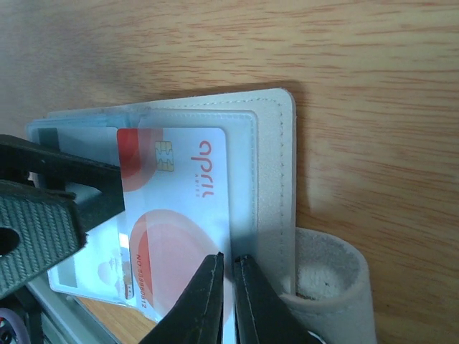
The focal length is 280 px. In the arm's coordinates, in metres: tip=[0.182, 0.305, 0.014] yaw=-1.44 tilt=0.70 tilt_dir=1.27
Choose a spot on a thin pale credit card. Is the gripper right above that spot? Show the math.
Thin pale credit card: at (174, 168)
Going straight down, the gripper lands at: (230, 269)
Gap right in the image: about -0.023 m
Gap up in the image: about 0.032 m
Image right, in the arm's axes = (cos(yaw), sin(yaw)) = (cos(-1.44), sin(-1.44)) = (0.130, -0.991)
Image up, in the arm's axes = (-sin(yaw), cos(yaw)) = (0.991, 0.130)
Move = gap right * image right + gap up * image up = -0.023 * (0.130, -0.991) + 0.032 * (0.991, 0.130) = (0.029, 0.027) m
Target = tip + move = (0.182, 0.305) + (0.029, 0.027) = (0.211, 0.332) m
Length of the move = sqrt(0.029^2 + 0.027^2) = 0.040 m
Lined up (within 0.02 m)? 0.040 >= 0.02, so no
